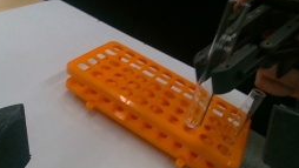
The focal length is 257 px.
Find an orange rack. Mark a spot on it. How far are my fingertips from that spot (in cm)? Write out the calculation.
Where the fingertips would meet: pixel (141, 115), depth ≈ 11.2 cm
Orange rack: pixel (152, 101), depth ≈ 32.3 cm
Forward = object depth - fingertip depth = 32.3 - 11.2 = 21.1 cm
Right of the fingertips ≈ 3.2 cm
Down from the fingertips ≈ -1.3 cm
Straight-line distance = sqrt(forward^2 + right^2 + down^2) = sqrt(21.1^2 + 3.2^2 + (-1.3)^2) = 21.4 cm
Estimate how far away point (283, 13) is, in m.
0.210
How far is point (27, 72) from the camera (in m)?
0.379
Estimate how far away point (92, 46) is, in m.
0.486
